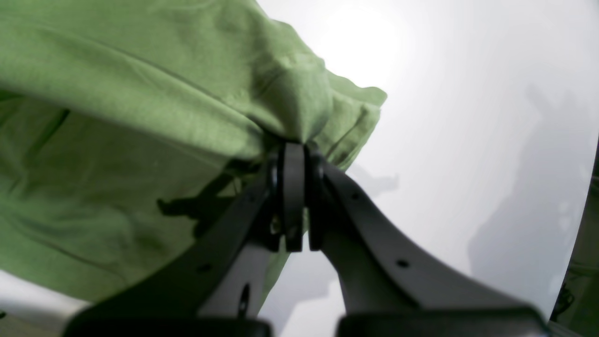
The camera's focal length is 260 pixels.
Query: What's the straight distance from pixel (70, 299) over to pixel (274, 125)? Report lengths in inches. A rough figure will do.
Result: 6 in
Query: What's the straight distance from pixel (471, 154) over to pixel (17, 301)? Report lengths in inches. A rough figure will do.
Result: 15 in
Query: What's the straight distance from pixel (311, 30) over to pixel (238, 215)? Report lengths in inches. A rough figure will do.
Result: 7 in
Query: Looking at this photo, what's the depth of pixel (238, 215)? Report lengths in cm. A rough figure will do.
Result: 8 cm
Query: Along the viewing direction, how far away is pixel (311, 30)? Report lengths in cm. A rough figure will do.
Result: 21 cm
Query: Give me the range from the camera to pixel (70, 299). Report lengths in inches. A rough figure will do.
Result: 6 in
